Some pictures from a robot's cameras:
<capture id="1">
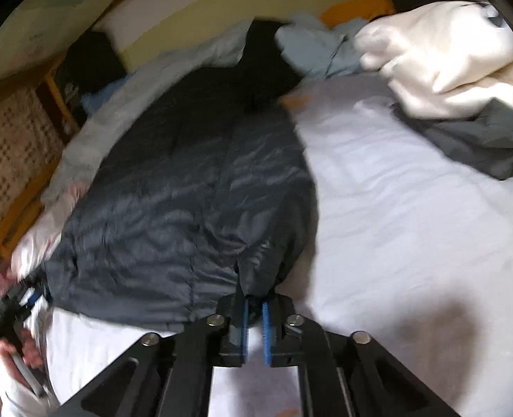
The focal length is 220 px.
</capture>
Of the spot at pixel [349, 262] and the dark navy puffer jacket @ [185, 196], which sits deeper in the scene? the dark navy puffer jacket @ [185, 196]
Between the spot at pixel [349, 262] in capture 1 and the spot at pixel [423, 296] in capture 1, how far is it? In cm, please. 5.3 cm
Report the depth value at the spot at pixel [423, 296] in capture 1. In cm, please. 8.4 cm
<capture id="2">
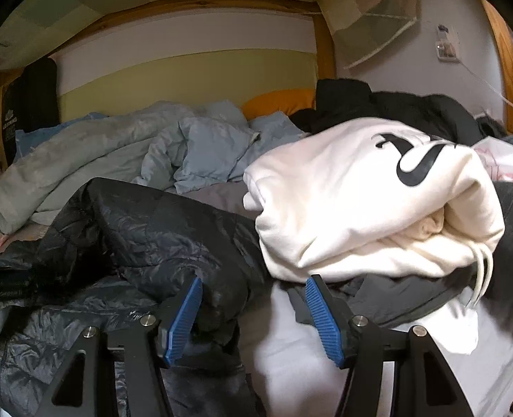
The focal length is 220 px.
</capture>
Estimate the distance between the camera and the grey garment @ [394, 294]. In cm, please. 14.4 cm
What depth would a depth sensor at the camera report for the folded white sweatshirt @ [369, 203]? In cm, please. 15.6 cm
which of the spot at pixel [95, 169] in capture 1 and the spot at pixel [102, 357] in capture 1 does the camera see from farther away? the spot at pixel [95, 169] in capture 1
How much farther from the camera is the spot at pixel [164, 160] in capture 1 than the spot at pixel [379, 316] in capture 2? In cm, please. 20.6 cm
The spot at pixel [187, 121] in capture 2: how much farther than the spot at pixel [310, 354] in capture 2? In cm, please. 47.2 cm
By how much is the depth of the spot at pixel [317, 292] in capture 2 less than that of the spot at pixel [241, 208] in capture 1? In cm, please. 7.8 cm
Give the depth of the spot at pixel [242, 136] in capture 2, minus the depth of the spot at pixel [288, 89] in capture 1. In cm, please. 11.6 cm
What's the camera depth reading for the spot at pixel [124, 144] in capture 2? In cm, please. 59.1 cm
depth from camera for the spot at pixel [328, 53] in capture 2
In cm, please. 95.5 cm
